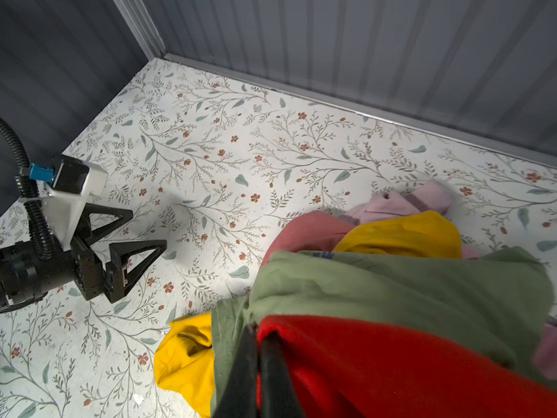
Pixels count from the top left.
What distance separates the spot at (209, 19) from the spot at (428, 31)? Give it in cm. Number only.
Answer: 44
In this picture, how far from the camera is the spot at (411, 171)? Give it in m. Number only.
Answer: 0.40
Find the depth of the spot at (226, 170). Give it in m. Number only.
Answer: 0.45
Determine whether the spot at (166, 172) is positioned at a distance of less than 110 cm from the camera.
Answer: Yes.
